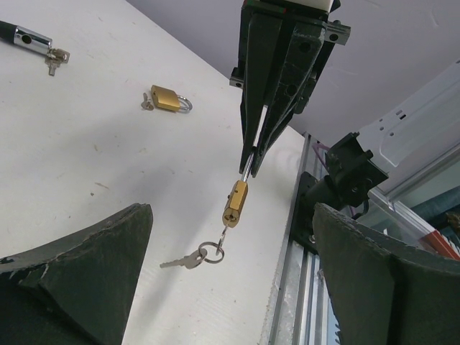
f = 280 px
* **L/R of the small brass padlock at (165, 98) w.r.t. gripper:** left
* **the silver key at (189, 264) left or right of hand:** left
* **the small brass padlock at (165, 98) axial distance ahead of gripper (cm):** 30.9
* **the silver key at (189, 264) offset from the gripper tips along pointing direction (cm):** 3.4
